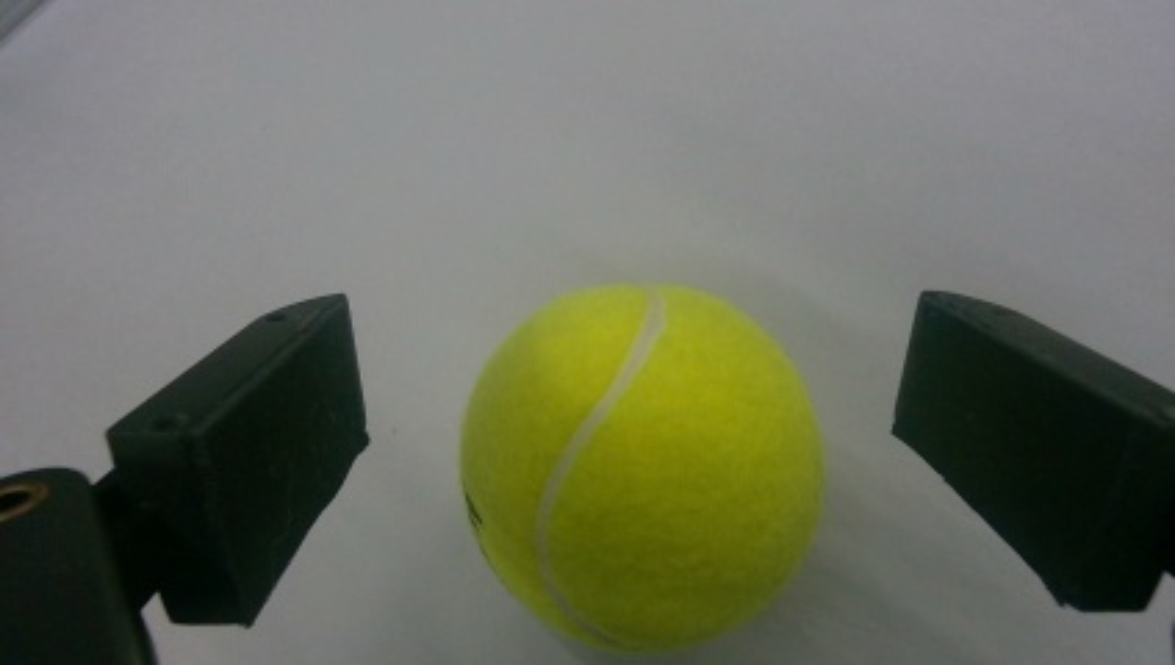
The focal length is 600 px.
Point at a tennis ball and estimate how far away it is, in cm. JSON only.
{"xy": [644, 466], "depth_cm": 8.5}
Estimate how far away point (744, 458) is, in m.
0.087
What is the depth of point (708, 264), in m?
0.160
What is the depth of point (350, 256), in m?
0.190
